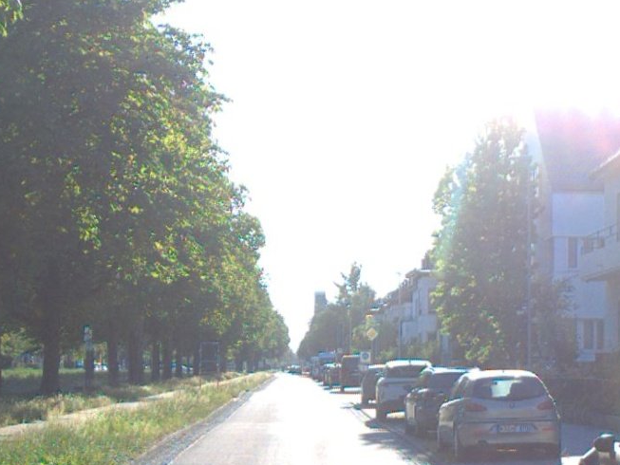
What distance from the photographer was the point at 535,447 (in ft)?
80.4

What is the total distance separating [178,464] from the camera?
23242 mm

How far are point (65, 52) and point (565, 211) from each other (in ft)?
103

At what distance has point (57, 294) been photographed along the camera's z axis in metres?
52.4

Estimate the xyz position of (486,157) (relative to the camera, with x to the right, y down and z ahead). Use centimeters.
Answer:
(665, -268, 5800)

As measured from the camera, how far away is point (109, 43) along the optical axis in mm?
30648

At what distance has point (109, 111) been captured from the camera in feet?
95.3

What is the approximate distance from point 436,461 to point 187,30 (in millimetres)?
10926

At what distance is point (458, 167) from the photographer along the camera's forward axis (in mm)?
57355

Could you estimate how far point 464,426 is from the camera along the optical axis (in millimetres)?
24580

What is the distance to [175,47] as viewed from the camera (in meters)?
33.8

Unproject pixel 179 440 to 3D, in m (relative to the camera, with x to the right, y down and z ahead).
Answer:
(-2.56, 3.89, 29.89)

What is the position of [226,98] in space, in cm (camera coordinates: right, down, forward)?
(-166, -253, 3081)

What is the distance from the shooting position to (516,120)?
5798cm

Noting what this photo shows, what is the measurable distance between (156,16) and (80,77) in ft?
12.8

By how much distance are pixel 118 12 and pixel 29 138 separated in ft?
9.23
